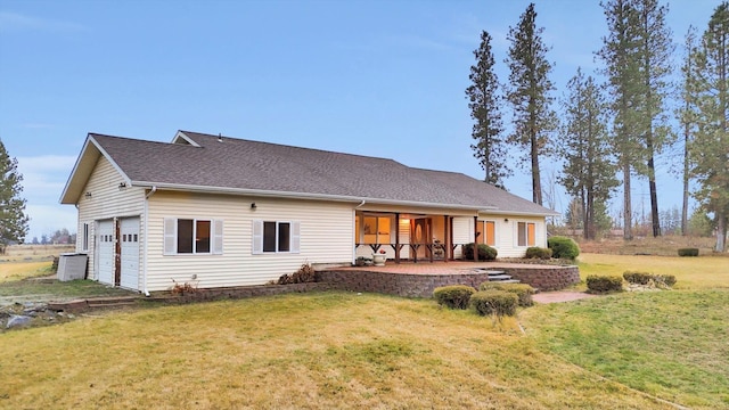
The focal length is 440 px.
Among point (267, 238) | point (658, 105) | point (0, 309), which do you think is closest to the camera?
point (0, 309)

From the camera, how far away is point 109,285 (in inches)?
504

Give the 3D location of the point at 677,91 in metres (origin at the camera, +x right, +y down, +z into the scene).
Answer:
(21.73, -7.88, 30.88)

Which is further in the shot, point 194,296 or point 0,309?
point 194,296

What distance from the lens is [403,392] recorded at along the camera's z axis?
5.30 m

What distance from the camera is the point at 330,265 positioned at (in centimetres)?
1419

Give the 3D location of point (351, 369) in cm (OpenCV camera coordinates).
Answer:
(-18, 221, 596)

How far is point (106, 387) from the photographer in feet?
17.0

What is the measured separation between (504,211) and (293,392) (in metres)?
16.6

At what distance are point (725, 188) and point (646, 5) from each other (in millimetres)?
14076

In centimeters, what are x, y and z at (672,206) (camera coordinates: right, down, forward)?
(4769, 26, 6875)

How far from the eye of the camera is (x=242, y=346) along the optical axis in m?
6.89

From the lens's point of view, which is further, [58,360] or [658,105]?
[658,105]

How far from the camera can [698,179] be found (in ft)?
96.2

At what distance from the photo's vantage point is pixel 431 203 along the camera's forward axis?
1606 cm

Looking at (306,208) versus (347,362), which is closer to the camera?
(347,362)

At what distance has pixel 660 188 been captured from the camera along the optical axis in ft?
109

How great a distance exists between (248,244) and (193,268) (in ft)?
5.39

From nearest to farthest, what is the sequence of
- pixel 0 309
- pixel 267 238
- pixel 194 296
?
pixel 0 309
pixel 194 296
pixel 267 238

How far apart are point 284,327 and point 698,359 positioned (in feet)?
22.1

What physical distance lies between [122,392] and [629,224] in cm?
3392

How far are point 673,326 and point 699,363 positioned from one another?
2.43m

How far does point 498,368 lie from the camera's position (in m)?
6.17
